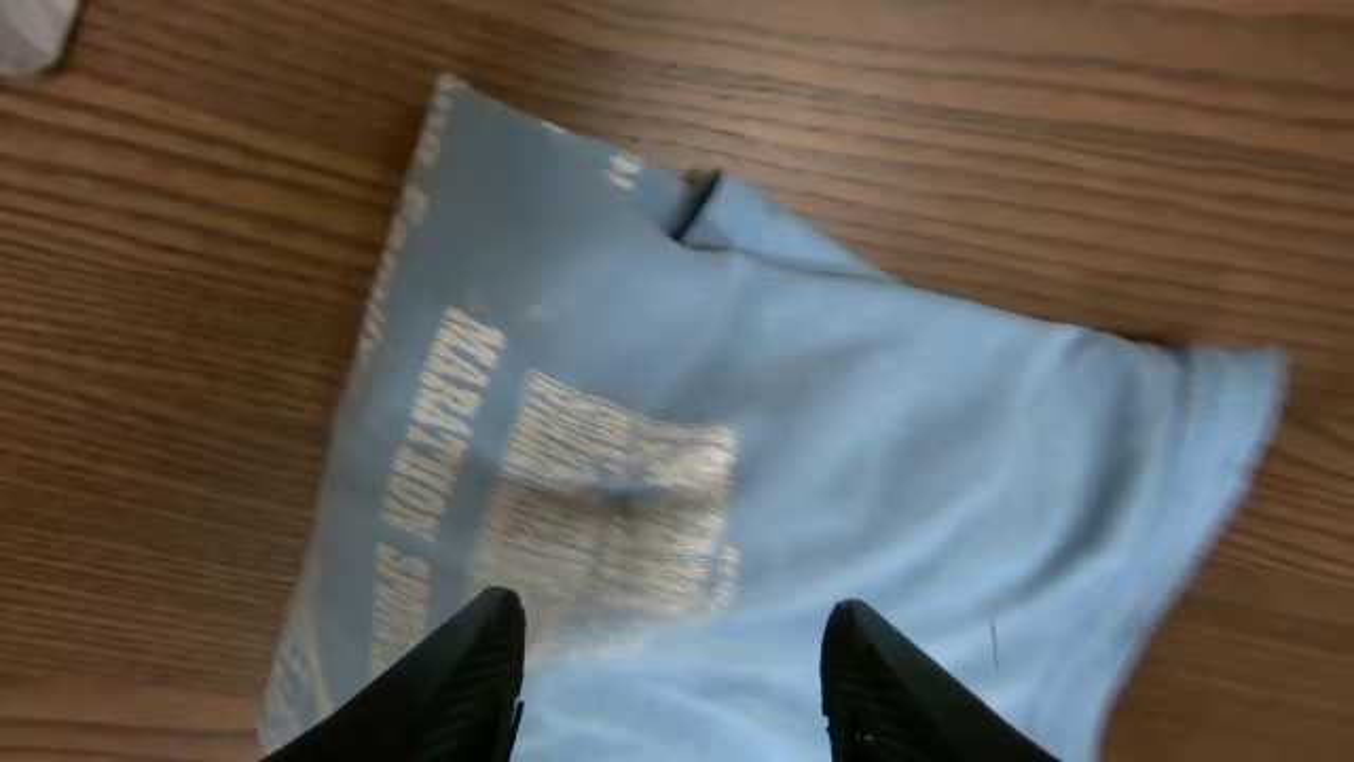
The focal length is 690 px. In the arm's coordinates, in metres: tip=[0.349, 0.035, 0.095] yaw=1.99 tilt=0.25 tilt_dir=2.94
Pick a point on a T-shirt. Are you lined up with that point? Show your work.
T-shirt: at (688, 432)
Spot straight below the gripper: (622, 414)
Gap right in the image ≈ 0.019 m
Gap up in the image ≈ -0.006 m
Image right, in the arm's axes = (cos(yaw), sin(yaw)) = (cos(1.99), sin(1.99)) = (-0.407, 0.913)
Image up, in the arm's axes = (-sin(yaw), cos(yaw)) = (-0.913, -0.407)
Move = gap right · image right + gap up · image up = 0.019 · (-0.407, 0.913) + (-0.006) · (-0.913, -0.407) = (-0.002, 0.020) m
New position = tip + move = (0.349, 0.035) + (-0.002, 0.020) = (0.347, 0.055) m
Length of the move = √((-0.002)² + 0.020²) = 0.02010 m
Lined up (within 0.02 m)? 0.02010 ≥ 0.02, so no
